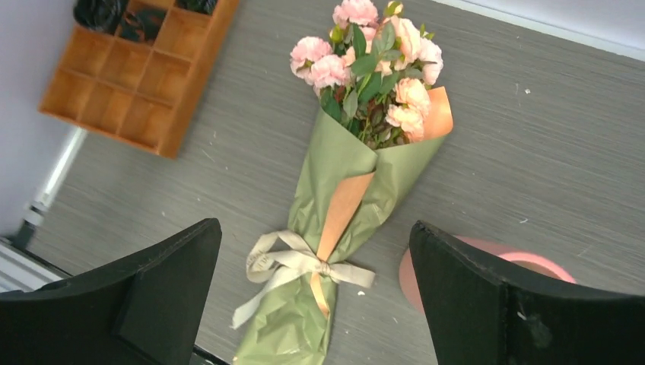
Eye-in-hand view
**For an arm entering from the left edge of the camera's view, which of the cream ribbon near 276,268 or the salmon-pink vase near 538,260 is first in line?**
the cream ribbon

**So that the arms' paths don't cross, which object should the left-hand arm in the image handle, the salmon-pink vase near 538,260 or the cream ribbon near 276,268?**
the cream ribbon

